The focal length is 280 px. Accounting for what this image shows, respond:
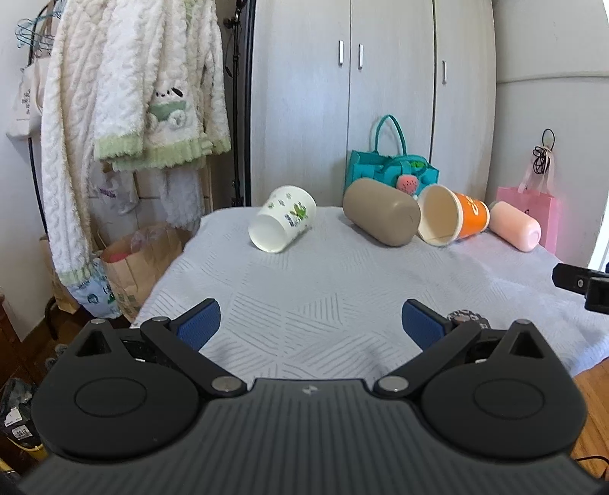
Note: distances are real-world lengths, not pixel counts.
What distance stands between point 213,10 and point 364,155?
2.437 ft

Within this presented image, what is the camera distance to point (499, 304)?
255 millimetres

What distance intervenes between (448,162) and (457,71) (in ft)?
1.338

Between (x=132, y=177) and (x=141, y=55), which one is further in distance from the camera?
(x=132, y=177)

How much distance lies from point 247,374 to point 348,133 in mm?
947

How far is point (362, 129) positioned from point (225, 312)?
2.989 feet

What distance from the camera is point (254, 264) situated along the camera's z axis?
320mm

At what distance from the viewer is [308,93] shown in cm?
90.3

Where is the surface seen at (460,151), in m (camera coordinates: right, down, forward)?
(0.656, -0.362, 1.059)

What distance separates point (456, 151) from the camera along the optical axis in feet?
3.470

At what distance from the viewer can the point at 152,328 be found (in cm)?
8.3

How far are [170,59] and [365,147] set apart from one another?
72.9 centimetres

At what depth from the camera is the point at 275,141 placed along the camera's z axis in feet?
3.138

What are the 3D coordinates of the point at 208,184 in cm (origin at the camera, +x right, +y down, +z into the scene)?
(-40.4, -21.0, 110.1)

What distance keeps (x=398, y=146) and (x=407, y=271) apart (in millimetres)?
815

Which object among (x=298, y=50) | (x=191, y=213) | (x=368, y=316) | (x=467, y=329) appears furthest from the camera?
(x=191, y=213)

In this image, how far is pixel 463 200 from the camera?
378mm

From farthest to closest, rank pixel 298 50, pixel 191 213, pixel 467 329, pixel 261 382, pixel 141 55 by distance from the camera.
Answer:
pixel 191 213 → pixel 298 50 → pixel 141 55 → pixel 467 329 → pixel 261 382

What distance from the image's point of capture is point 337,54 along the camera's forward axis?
85.6 cm

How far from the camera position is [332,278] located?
300mm

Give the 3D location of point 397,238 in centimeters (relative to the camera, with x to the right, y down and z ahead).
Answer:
(12.1, 0.3, 36.9)

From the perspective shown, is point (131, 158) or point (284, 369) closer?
point (284, 369)

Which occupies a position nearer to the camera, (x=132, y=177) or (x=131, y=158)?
(x=131, y=158)
